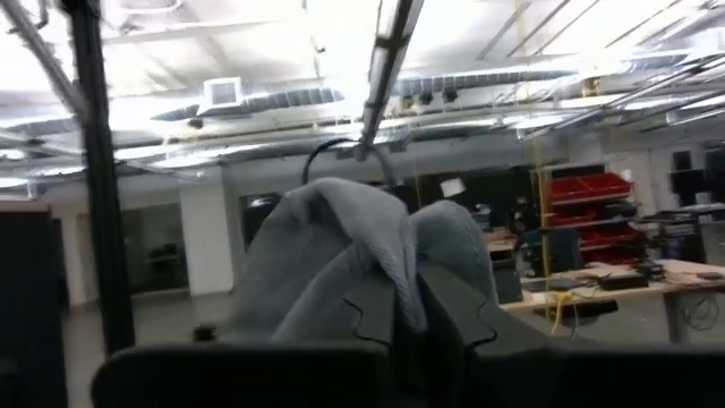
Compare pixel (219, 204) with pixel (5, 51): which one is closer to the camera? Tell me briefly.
It looks like pixel (5, 51) is nearer.
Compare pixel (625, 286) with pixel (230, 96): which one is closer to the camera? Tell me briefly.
It looks like pixel (625, 286) is nearer.
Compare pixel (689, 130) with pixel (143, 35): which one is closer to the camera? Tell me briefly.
It looks like pixel (143, 35) is nearer.
